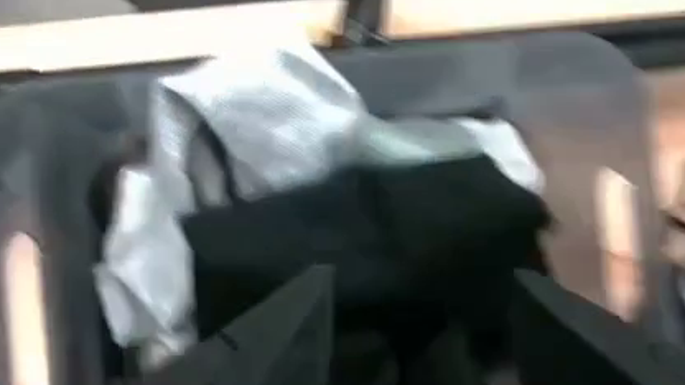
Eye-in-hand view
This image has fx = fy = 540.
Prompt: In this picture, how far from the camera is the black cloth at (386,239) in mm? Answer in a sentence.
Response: The depth at the black cloth at (386,239) is 163 millimetres.

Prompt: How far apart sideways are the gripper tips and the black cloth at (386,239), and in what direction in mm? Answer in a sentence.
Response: The TCP must translate sideways to align with the black cloth at (386,239), by 6 millimetres left.

